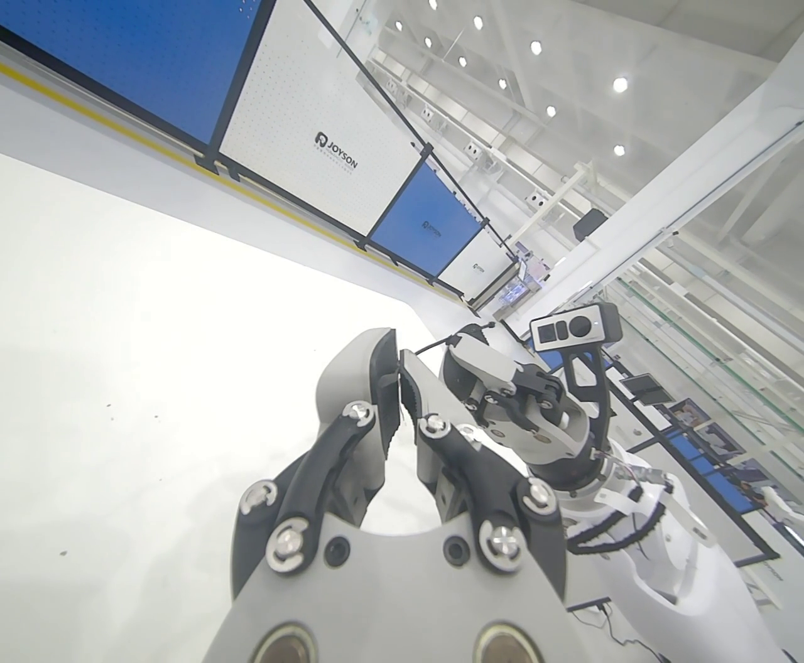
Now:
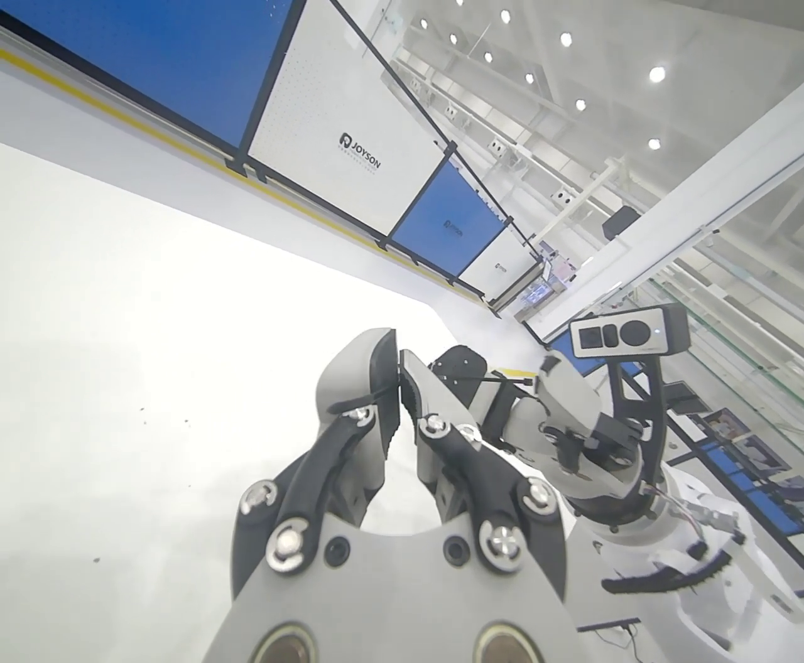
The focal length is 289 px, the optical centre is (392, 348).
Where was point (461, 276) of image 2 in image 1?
[440, 276]
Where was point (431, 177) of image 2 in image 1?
[408, 178]
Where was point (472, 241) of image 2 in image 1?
[450, 242]
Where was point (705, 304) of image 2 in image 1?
[668, 302]
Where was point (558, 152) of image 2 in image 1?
[530, 156]
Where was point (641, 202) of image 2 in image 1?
[608, 205]
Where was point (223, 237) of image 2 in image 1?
[195, 236]
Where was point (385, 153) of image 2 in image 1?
[362, 153]
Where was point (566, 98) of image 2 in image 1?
[537, 104]
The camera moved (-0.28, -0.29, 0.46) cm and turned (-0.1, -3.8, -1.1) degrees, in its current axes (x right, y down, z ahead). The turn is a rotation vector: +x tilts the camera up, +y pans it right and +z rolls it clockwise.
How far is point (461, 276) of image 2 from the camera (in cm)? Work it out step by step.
In image 1: (440, 276)
Lens distortion: small
Without the rotation = (440, 276) rotated by (0.1, 3.8, 1.1) degrees = (461, 276)
Shift in x = 461 - 461 = 0 px, too small to triangulate
Estimated depth ≈ 342.1 cm
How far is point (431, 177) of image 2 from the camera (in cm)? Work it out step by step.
In image 1: (408, 178)
Lens distortion: small
Without the rotation = (408, 178) rotated by (0.1, 3.8, 1.1) degrees = (431, 177)
Shift in x = 431 - 431 = 0 px, too small to triangulate
Estimated depth ≈ 223.9 cm
